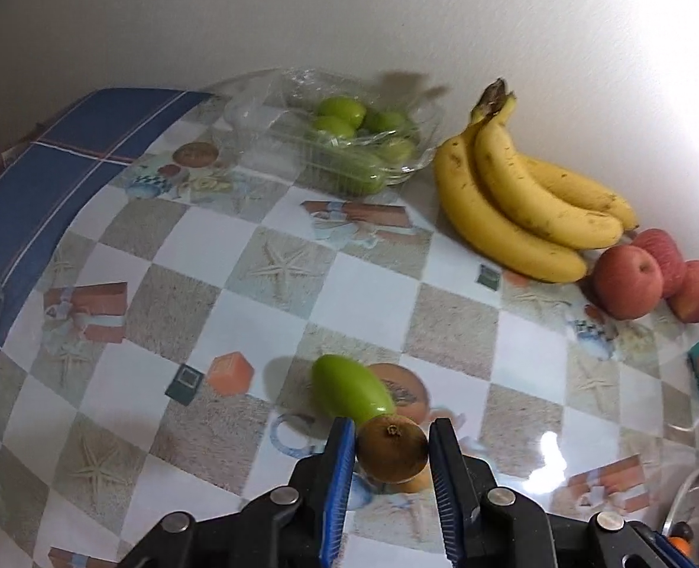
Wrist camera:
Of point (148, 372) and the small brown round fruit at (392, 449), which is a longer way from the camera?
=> The farther one is point (148, 372).
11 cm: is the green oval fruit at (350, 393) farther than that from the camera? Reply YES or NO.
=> YES
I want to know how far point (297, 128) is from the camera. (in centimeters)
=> 29 cm.
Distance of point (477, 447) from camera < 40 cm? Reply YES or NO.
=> YES
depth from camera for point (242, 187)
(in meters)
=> 0.31 m.
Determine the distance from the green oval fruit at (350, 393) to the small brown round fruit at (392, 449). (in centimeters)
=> ~8 cm
